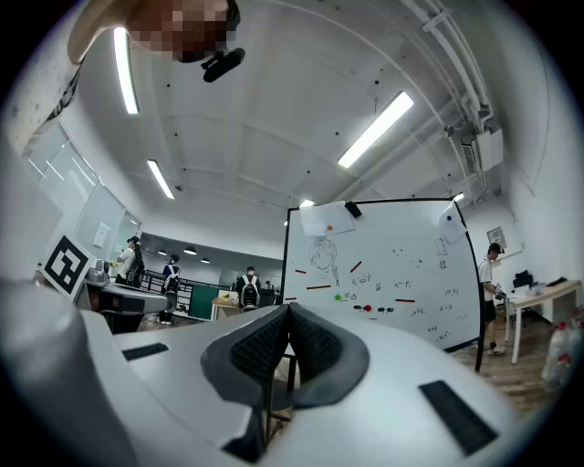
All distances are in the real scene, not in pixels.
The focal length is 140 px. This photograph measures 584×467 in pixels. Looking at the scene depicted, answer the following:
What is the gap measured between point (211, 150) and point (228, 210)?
78.77 inches

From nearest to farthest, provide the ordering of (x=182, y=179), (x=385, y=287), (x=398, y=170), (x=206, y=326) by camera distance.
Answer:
1. (x=206, y=326)
2. (x=385, y=287)
3. (x=398, y=170)
4. (x=182, y=179)

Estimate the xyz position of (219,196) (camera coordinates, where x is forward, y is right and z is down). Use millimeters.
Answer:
(3976, -2297, -1208)

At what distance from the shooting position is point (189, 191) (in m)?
3.660

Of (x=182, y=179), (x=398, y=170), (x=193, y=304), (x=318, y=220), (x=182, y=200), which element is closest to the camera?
(x=318, y=220)

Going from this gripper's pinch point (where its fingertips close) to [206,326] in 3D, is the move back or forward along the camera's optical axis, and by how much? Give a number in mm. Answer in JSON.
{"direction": "back", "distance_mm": 41}

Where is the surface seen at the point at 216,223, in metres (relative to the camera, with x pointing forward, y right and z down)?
(3.999, -2.367, -0.340)

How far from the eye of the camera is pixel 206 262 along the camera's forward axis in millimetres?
4740

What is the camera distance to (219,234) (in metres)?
4.000

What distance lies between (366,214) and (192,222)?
4591mm

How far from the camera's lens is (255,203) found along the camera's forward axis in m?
4.444

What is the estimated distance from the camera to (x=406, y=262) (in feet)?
1.942

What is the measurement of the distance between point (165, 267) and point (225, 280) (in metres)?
2.618

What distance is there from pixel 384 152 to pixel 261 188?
2.993 meters

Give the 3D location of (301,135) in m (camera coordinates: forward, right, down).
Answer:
(2.204, 0.172, -1.824)

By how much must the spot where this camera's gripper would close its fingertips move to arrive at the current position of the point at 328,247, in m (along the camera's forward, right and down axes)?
(0.652, 0.209, 0.020)

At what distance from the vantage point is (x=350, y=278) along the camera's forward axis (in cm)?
65.5

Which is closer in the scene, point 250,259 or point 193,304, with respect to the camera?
point 193,304

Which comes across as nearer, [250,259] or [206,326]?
[206,326]

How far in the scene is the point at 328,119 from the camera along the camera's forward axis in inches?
72.86

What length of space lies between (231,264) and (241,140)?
422.0 cm

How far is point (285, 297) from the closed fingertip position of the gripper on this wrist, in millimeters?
674

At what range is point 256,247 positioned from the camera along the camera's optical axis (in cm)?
445.0

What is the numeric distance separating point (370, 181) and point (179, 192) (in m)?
5.418

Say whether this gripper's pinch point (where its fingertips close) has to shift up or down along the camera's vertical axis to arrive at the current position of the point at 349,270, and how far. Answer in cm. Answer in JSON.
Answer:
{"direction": "down", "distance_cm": 13.3}

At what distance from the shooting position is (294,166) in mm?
2874

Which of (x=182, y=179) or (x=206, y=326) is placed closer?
(x=206, y=326)
